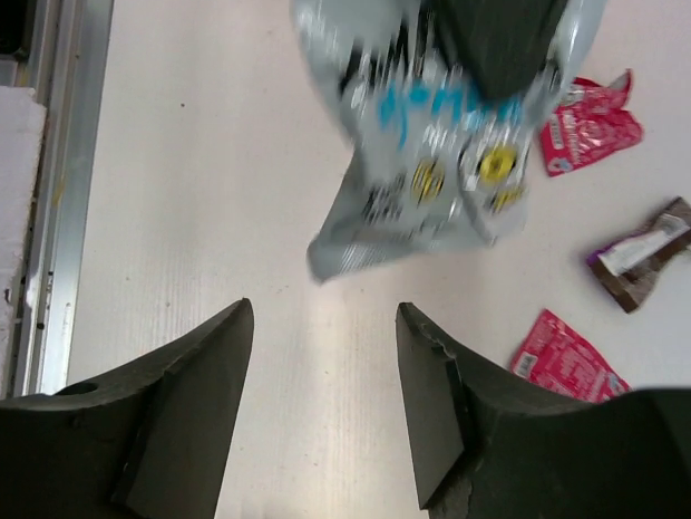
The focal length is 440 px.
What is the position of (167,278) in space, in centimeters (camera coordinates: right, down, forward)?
(-14.1, 1.5, 34.4)

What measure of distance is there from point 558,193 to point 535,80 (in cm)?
30.5

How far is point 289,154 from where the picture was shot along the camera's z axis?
37.0 centimetres

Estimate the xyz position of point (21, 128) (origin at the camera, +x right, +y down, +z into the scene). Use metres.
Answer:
(-0.261, -0.105, 0.347)

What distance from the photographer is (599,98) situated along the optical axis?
386 millimetres

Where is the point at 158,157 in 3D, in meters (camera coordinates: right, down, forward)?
(-0.154, -0.083, 0.357)

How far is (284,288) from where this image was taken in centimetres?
35.4

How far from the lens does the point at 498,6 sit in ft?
0.349

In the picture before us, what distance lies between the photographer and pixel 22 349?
1.072 ft

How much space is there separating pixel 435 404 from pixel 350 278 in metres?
0.272

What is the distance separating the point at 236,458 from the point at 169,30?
35.8 cm

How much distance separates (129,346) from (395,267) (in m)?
0.220

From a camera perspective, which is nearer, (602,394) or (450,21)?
(450,21)

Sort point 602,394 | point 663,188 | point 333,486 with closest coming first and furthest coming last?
point 333,486, point 602,394, point 663,188

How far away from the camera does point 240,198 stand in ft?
1.182

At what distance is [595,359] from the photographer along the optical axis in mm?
370

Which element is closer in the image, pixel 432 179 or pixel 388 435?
pixel 432 179

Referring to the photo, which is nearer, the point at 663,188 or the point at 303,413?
the point at 303,413

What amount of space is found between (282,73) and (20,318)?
0.289 meters

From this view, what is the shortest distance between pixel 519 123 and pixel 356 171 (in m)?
0.051

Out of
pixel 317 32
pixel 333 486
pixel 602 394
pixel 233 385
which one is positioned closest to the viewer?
pixel 317 32

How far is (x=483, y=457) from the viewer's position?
61 mm

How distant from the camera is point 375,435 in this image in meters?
0.346
